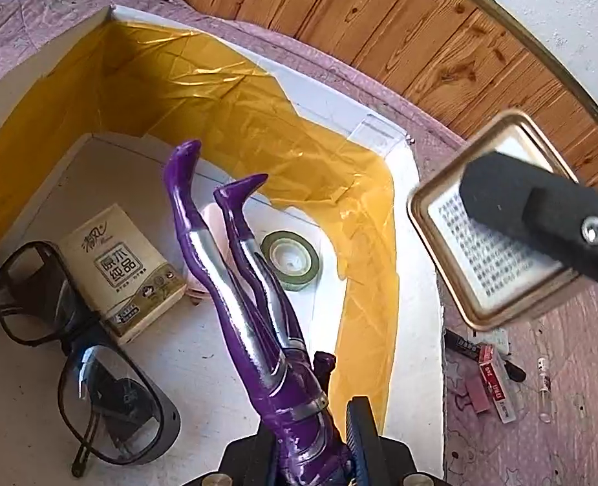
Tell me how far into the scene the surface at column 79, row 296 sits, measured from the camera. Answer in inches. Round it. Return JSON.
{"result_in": 7}
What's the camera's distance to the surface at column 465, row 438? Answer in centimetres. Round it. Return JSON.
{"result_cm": 29}
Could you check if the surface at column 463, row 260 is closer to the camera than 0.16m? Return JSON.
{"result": true}
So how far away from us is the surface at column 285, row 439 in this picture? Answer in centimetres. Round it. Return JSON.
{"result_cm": 9}
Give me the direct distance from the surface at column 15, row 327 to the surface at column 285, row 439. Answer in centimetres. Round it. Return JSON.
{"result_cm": 19}
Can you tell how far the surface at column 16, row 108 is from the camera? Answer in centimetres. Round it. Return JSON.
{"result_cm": 16}
